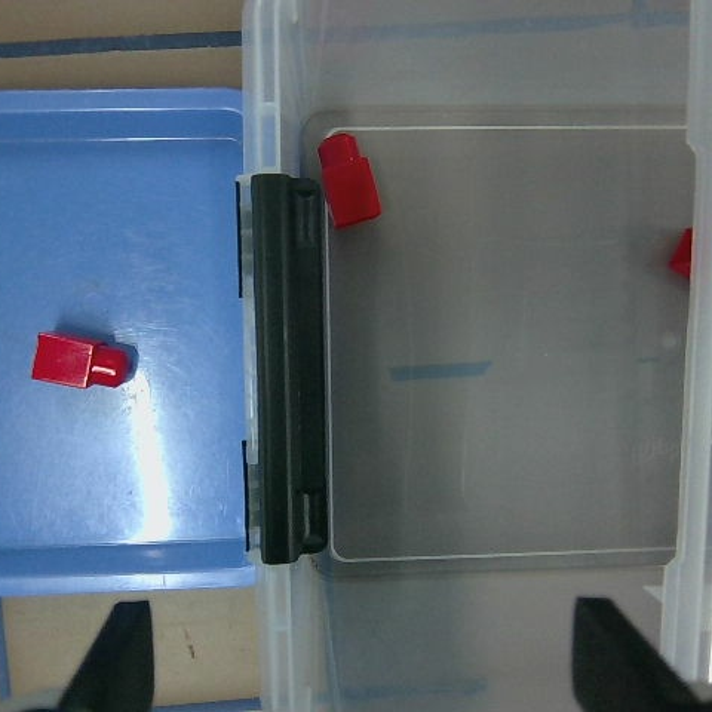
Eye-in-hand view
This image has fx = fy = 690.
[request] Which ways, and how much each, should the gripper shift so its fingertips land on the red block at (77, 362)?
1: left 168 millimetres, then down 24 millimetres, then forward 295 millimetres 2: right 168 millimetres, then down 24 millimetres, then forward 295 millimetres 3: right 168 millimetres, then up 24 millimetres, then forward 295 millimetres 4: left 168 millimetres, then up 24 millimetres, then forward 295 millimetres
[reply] 4
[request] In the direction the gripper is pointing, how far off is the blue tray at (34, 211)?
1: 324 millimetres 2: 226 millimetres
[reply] 1
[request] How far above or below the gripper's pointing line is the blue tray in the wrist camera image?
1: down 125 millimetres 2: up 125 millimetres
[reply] 2
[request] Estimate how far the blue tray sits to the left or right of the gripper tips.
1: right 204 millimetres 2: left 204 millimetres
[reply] 2
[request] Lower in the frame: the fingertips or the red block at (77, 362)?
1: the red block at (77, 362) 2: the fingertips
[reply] 2
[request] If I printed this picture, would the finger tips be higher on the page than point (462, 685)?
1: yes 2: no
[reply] 1
